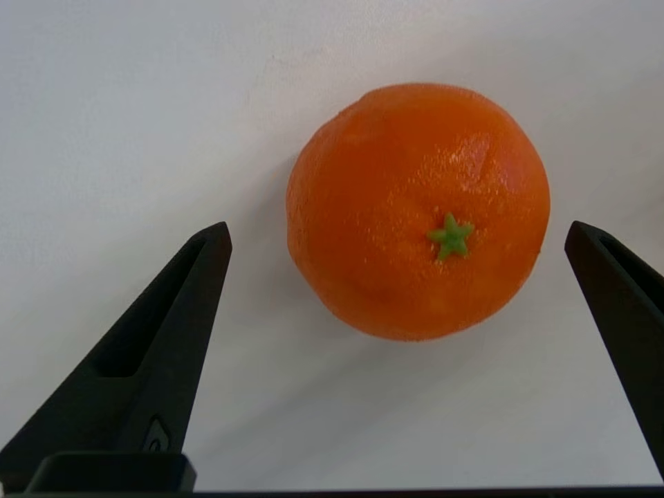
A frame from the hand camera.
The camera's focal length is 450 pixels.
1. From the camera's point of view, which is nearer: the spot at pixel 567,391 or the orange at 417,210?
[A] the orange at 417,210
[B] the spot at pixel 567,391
A
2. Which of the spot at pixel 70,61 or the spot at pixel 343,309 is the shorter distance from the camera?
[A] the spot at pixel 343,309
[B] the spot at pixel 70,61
A
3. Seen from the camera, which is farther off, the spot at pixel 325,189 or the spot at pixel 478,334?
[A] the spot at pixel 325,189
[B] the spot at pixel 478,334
B
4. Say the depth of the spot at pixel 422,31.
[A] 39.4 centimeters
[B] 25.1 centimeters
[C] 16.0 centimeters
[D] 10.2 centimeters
C
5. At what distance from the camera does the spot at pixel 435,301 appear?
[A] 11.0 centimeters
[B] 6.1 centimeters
A
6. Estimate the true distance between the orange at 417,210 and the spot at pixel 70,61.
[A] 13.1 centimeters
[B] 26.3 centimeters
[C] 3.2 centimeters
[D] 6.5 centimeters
A
